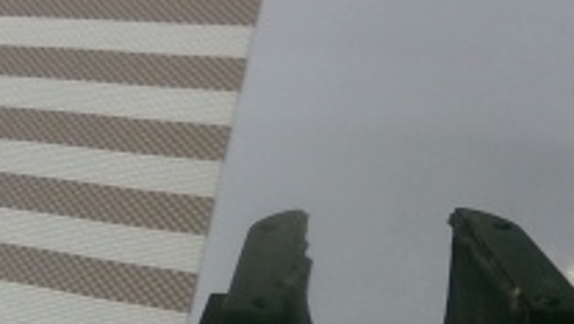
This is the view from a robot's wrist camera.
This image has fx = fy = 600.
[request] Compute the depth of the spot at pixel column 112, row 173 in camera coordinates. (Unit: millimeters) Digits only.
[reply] 190
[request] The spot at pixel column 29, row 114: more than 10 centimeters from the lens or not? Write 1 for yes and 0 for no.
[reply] 1
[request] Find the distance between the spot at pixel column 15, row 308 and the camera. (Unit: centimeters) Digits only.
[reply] 18.4
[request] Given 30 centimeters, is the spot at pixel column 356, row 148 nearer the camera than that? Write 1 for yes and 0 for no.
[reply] 1
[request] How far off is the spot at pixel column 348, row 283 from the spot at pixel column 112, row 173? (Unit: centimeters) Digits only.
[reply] 8.2
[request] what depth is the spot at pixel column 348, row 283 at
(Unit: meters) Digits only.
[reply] 0.160
